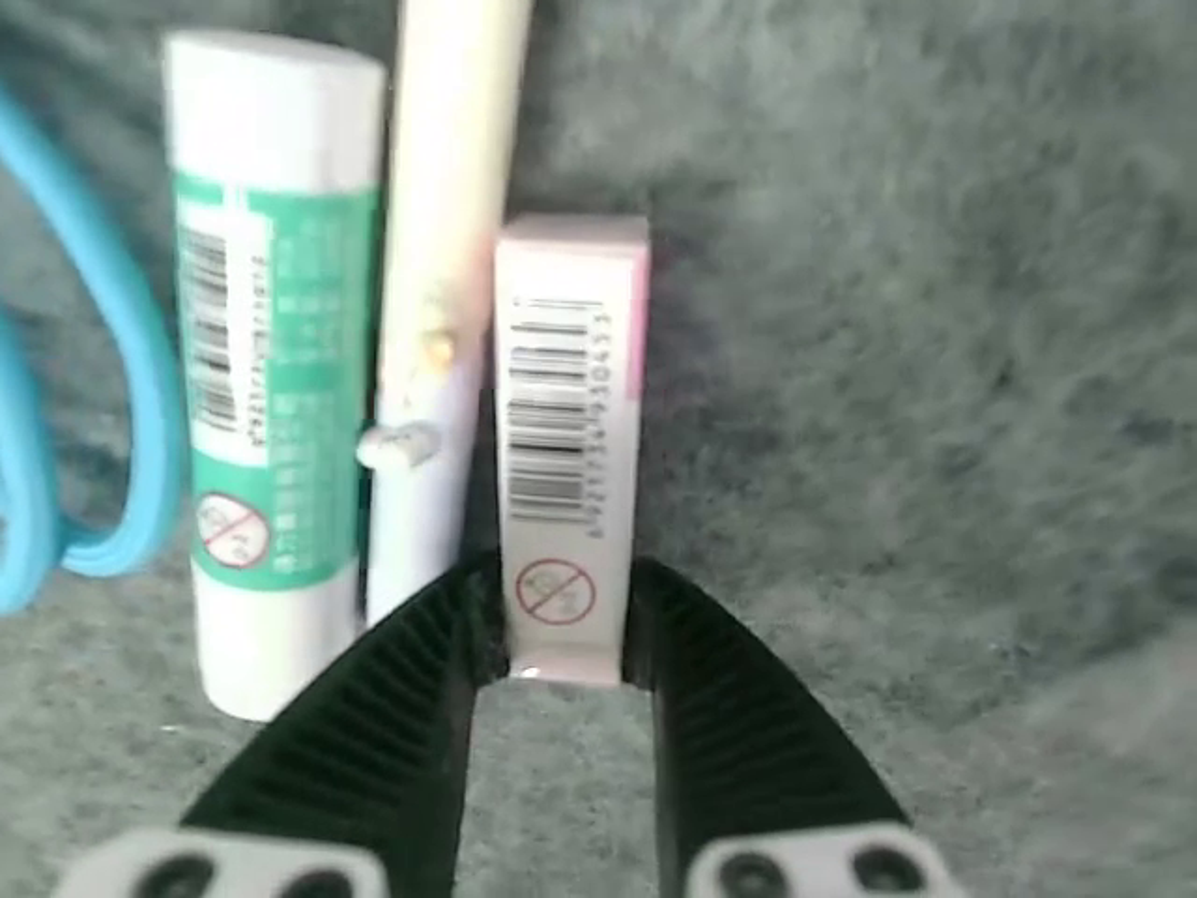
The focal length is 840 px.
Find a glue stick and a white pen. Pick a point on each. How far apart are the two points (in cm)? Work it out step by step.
Glue stick: at (272, 358), depth ≈ 9.0 cm
White pen: at (438, 281), depth ≈ 9.2 cm
Difference across the image ≈ 1.9 cm
Depth difference = 9.2 - 9.0 = 0.2 cm
Straight-line distance = sqrt(difference across the image^2 + depth difference^2) = sqrt(1.9^2 + 0.2^2) = 1.9 cm
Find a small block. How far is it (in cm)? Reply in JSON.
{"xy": [573, 412], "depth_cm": 9.3}
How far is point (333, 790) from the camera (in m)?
0.083
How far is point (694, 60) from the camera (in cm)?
9.1
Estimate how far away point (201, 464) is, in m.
0.098
